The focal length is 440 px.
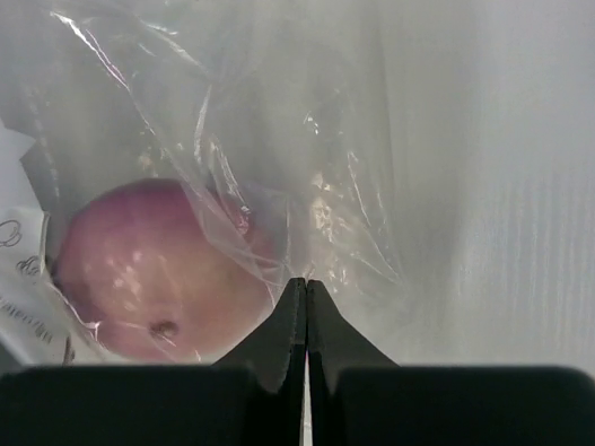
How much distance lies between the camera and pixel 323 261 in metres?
0.19

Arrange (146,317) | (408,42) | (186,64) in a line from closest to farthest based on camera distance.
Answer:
(146,317)
(408,42)
(186,64)

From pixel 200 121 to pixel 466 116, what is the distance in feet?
0.38

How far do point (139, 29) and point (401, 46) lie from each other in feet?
0.39

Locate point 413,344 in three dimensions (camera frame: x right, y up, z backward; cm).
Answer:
(5.1, -5.4, -19.1)

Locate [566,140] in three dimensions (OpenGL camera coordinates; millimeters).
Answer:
(105, 32, -169)

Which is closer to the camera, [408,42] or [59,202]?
[408,42]

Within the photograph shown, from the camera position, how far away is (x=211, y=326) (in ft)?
0.54

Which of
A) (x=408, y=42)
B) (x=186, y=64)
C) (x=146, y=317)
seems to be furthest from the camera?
(x=186, y=64)

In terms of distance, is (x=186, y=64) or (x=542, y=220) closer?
(x=542, y=220)

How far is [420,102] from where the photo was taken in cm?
18.0

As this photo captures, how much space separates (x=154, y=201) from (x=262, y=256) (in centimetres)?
4.8

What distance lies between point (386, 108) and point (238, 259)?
8.7 cm

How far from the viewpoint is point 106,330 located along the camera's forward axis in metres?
0.16

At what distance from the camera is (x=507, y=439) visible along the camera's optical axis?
1.16 inches

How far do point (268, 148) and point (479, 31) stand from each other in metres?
0.10

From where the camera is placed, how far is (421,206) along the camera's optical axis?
18.4 centimetres

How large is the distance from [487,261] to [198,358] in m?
0.12

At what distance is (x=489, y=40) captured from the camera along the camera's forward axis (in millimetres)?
172

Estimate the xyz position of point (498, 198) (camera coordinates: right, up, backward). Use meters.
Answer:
(0.082, 0.010, -0.177)

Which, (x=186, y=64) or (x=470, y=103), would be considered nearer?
(x=470, y=103)

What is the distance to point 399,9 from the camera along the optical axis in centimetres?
17.9

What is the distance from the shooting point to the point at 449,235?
0.601 ft
